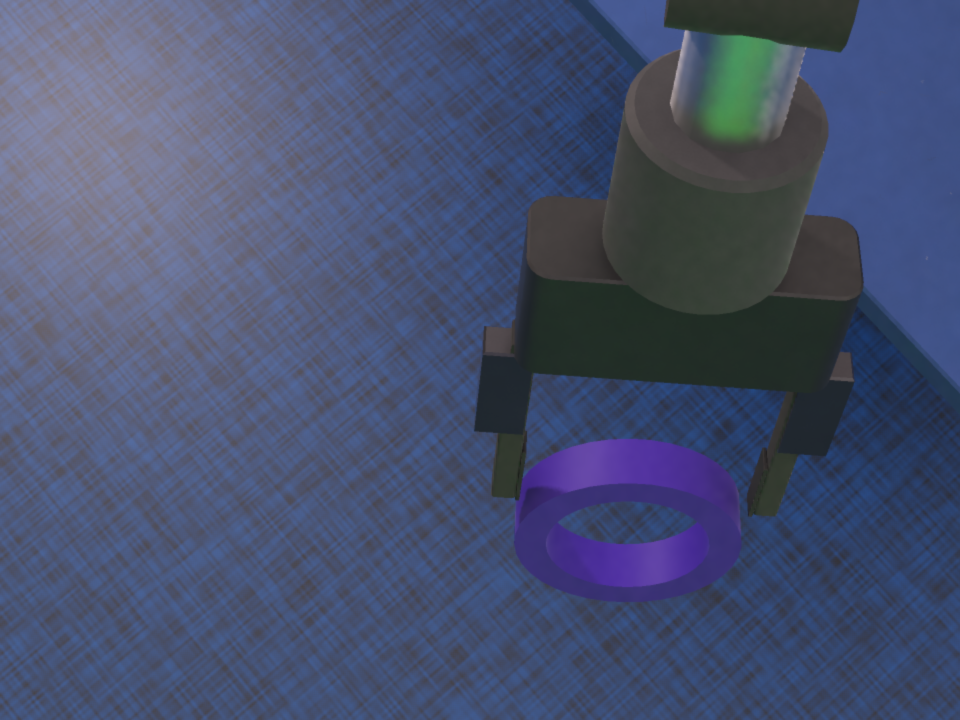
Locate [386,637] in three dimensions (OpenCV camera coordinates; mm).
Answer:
(-84, 251, 1664)

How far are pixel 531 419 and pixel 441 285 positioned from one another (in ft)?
0.51

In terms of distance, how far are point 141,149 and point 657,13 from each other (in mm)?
784

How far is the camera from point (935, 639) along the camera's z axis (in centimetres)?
166.0

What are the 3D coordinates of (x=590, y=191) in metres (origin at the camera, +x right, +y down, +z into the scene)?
(0.106, -0.162, 1.767)

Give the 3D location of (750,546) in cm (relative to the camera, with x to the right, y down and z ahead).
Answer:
(24.7, 17.0, 168.2)

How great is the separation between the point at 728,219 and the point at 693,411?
3.560 ft

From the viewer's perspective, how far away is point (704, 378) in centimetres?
73.7

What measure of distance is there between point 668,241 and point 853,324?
3.658 ft

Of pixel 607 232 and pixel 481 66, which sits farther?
pixel 481 66

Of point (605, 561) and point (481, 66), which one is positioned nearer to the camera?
point (605, 561)

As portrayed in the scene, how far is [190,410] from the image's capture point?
5.630ft

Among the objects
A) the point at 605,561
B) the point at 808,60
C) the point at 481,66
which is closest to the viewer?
the point at 605,561

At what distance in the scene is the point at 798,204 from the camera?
0.65 meters

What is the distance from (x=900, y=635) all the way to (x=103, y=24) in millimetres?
959

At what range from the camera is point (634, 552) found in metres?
0.90

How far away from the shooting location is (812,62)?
3.674 ft

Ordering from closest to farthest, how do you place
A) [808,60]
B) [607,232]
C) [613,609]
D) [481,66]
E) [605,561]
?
[607,232] → [605,561] → [808,60] → [613,609] → [481,66]

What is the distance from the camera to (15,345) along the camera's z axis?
1.73 metres

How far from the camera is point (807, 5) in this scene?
57.1cm

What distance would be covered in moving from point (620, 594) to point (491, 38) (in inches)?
39.74

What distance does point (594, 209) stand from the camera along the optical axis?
71.2cm
